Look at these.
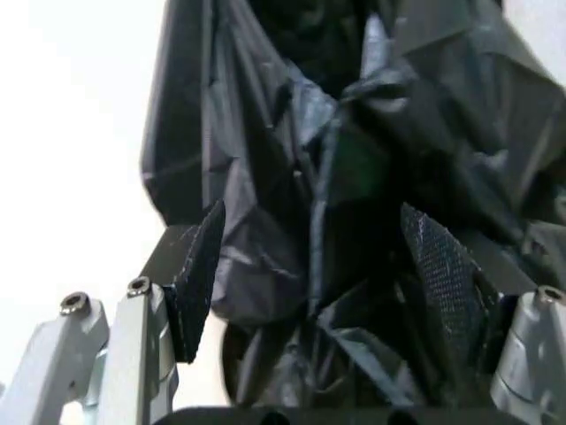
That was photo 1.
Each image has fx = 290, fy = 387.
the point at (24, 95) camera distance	233 millimetres.
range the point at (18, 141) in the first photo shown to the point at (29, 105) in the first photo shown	33 millimetres.
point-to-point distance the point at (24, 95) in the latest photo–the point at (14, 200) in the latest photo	91 millimetres.
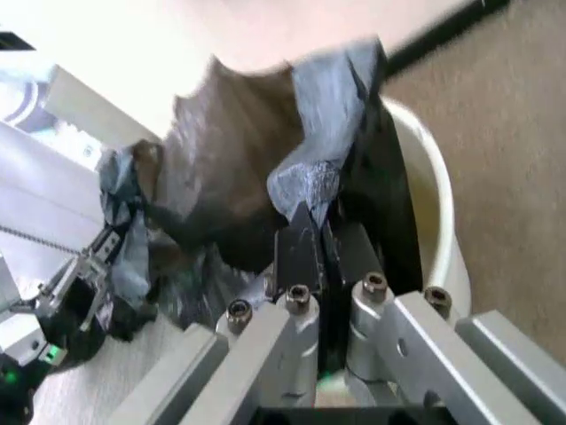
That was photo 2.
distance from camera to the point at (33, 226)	998 millimetres.
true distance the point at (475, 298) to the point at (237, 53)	563 millimetres.
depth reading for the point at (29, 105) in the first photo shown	237 millimetres.
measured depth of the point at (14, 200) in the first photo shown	277 millimetres.
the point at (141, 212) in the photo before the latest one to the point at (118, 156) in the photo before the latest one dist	48 millimetres.
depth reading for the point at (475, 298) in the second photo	438 millimetres.
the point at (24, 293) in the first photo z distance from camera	336 millimetres.
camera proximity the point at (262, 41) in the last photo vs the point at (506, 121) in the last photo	The point at (506, 121) in the last photo.
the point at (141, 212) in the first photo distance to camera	287 millimetres.
